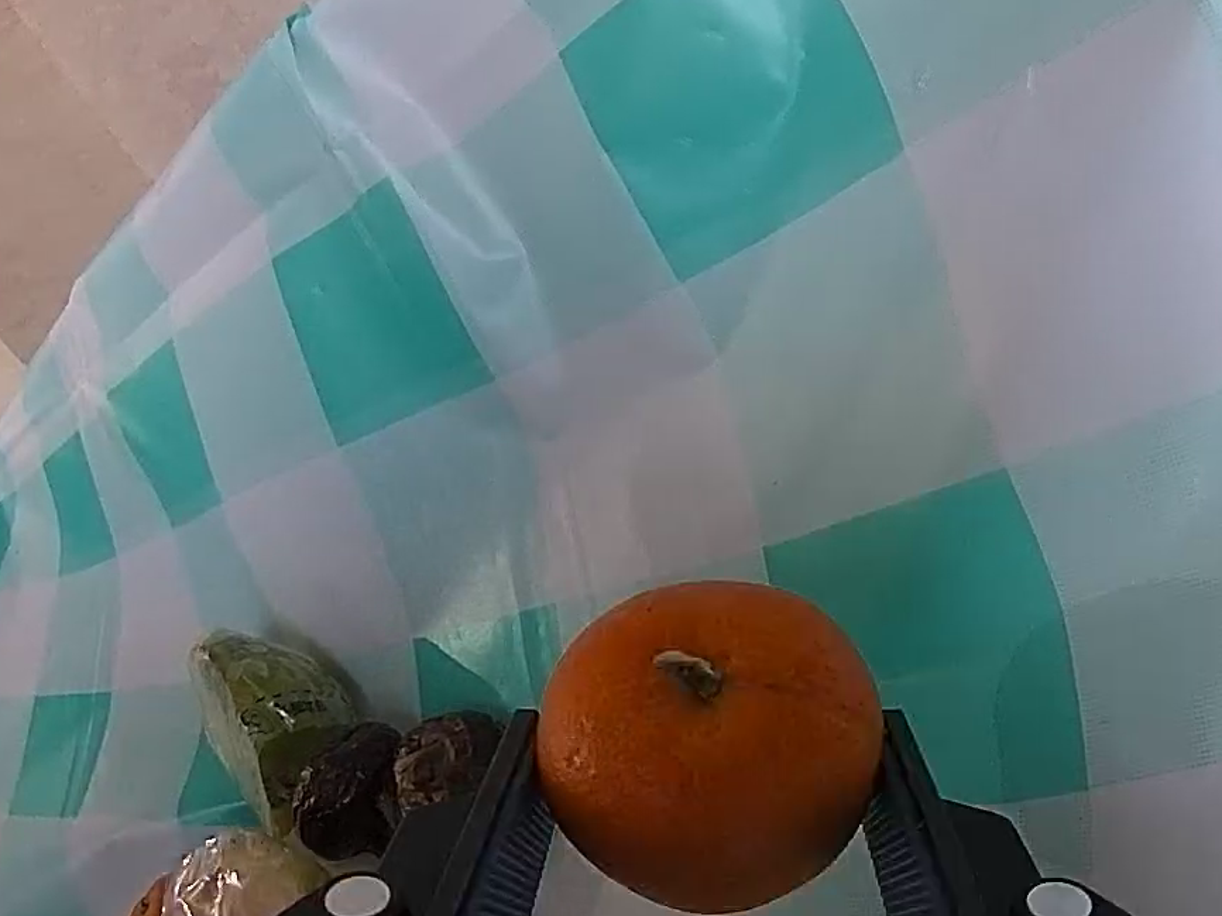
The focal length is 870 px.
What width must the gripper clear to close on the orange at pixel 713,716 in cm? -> I'd say 4.2 centimetres.
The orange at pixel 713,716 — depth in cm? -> Around 9.6 centimetres.
